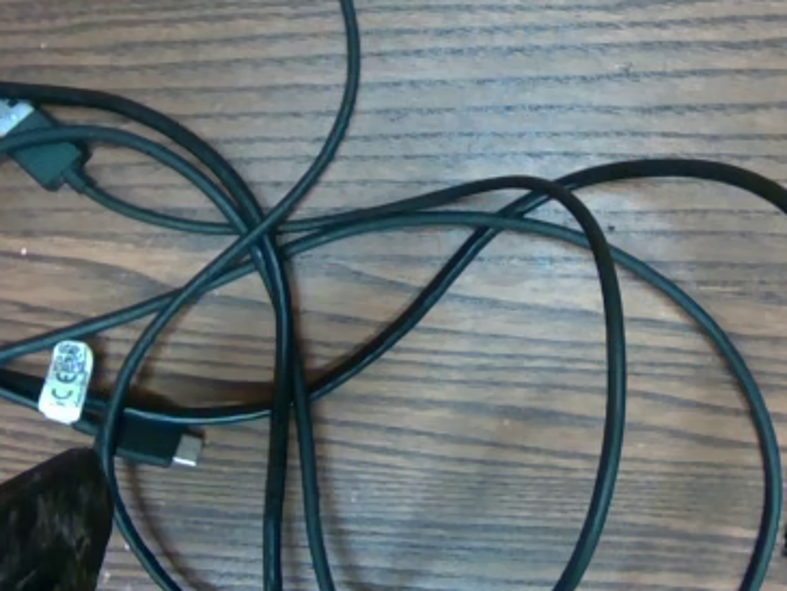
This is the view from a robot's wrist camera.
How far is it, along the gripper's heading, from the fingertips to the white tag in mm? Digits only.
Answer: 79
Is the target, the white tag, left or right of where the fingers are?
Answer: left
